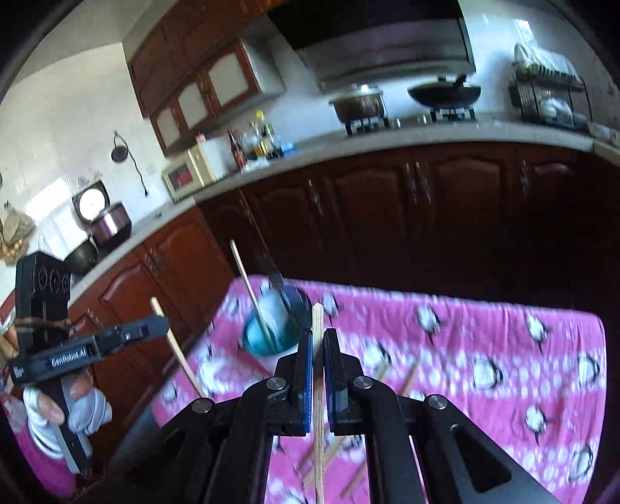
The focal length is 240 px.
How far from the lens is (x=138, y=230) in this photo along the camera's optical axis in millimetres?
1052

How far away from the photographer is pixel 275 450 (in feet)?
0.949

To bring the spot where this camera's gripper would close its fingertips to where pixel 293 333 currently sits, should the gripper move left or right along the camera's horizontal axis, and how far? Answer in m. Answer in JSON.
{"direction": "left", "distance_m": 0.032}

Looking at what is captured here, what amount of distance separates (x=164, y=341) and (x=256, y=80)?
152.1cm

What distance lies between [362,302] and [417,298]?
10.2cm

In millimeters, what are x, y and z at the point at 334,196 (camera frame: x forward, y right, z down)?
(937, 89, -322)

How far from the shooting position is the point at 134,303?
969 millimetres

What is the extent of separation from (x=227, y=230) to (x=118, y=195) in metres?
0.931

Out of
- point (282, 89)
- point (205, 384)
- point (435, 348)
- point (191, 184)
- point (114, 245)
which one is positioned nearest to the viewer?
point (435, 348)

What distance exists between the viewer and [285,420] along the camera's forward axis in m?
0.066

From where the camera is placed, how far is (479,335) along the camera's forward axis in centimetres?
29.6

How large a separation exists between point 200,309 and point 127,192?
104.3 centimetres

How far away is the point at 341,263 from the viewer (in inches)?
45.17

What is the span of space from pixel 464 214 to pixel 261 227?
949 millimetres

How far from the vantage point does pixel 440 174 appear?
0.696m

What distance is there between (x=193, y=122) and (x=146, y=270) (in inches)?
40.32

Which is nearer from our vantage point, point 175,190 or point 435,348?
point 435,348

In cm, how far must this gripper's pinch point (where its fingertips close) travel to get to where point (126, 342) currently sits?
15.3

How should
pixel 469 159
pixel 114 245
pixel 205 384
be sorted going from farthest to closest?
pixel 114 245 > pixel 469 159 > pixel 205 384

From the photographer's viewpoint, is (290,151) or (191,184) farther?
(191,184)

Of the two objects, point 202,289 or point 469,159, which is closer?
point 469,159

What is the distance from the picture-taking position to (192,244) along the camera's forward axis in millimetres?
1277

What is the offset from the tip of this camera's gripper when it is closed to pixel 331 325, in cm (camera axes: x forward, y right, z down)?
(32.5, 3.5, 5.9)

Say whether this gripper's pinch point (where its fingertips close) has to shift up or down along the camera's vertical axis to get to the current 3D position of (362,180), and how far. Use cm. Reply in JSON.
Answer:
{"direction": "up", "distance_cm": 39.9}

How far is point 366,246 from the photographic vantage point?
40.41 inches

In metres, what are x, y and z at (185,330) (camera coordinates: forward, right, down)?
(1.239, -0.749, 0.322)

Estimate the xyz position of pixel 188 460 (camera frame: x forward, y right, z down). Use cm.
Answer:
(4.3, -3.3, 5.0)
